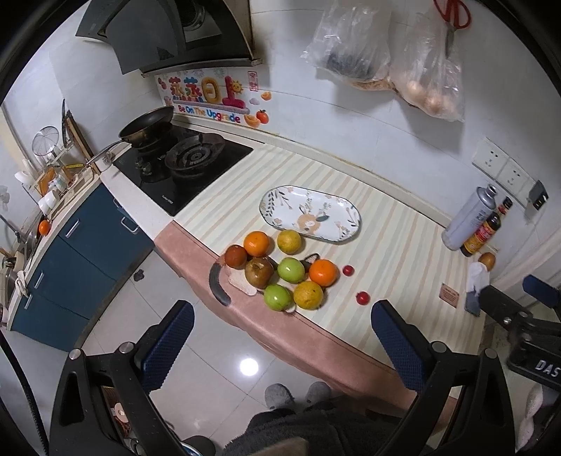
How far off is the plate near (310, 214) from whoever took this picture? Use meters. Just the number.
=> 0.599
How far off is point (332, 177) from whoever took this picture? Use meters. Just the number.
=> 0.692
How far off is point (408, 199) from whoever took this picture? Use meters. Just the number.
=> 0.608
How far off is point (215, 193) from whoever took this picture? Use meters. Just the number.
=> 0.668
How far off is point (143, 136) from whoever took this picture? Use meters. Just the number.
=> 0.763
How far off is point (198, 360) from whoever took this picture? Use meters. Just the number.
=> 1.056
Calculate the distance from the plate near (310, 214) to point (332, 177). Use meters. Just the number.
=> 0.188
